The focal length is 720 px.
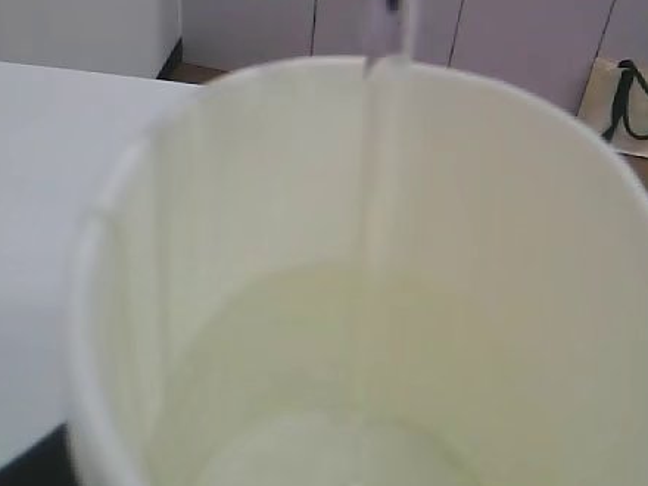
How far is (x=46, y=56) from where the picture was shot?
1.130m

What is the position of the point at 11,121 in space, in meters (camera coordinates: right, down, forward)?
(-0.182, -0.071, 0.424)

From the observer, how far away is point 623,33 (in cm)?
204.9

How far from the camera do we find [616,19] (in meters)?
2.027

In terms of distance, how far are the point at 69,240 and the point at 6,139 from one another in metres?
0.105

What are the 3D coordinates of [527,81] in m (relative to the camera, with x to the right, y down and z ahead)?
(0.615, -0.486, 2.151)

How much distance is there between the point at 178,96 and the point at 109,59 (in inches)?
42.50

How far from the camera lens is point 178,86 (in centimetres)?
48.5

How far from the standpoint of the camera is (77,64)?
4.175ft

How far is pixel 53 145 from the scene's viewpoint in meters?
0.408

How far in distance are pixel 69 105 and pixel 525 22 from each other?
1.839m

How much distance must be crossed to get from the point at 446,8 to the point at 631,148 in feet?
2.350

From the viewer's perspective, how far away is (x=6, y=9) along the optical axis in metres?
0.971

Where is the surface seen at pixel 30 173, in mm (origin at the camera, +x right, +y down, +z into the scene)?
(-154, -37, 385)

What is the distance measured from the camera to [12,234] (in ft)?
1.126

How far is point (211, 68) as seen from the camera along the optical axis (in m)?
2.226

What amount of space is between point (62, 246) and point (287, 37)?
6.290ft

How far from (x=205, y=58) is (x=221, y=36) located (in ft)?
0.299
